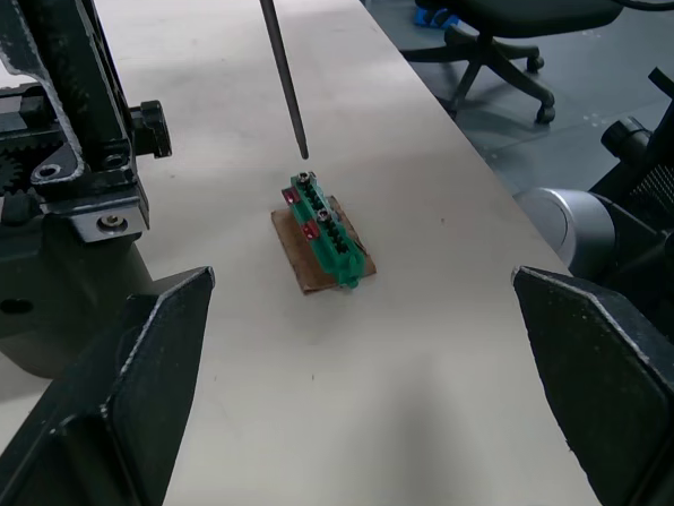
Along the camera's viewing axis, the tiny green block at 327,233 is 6 inches out.
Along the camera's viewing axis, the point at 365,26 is 11 inches out.
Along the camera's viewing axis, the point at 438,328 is 6 inches out.
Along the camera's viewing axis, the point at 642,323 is 3 inches out.
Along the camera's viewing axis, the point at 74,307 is 4 inches out.
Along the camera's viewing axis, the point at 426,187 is 8 inches out.
